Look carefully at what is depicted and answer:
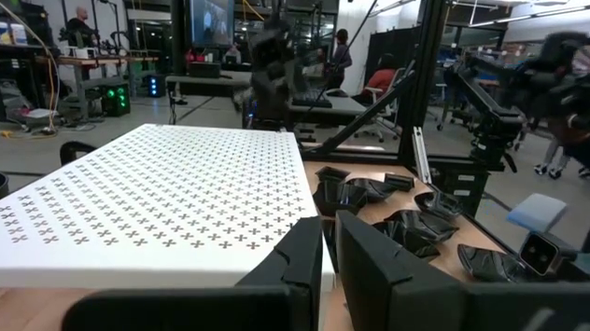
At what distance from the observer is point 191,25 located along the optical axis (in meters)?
1.092

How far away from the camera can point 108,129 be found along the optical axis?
158.57 inches

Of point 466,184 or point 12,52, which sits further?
point 12,52

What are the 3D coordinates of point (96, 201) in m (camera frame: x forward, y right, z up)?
(0.220, -0.145, -0.027)

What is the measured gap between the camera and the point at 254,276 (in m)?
0.062

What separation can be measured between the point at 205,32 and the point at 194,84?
0.224 metres

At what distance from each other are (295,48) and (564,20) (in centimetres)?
500.9

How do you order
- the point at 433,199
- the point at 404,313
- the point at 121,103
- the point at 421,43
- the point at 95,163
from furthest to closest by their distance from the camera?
1. the point at 121,103
2. the point at 421,43
3. the point at 433,199
4. the point at 95,163
5. the point at 404,313

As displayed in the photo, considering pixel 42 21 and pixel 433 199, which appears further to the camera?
pixel 42 21

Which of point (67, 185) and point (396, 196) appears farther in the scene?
point (396, 196)

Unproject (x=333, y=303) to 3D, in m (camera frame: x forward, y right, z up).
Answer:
(0.321, 0.042, -0.148)

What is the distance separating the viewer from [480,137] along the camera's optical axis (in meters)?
0.851

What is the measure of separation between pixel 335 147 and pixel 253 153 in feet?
1.475

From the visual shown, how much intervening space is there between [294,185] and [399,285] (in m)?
0.221

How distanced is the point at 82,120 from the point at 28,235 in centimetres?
508.7

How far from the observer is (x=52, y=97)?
13.459 feet

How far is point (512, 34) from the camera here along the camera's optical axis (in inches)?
165.30

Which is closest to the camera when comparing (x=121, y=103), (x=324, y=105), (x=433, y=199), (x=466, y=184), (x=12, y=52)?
(x=433, y=199)

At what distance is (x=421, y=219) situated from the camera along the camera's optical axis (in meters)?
0.455

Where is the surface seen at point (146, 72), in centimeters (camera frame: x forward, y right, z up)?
(549.2, -271.1, 170.1)

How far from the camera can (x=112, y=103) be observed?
4769 mm

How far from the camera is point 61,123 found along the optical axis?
13.478 feet

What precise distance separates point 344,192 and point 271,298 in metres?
0.489
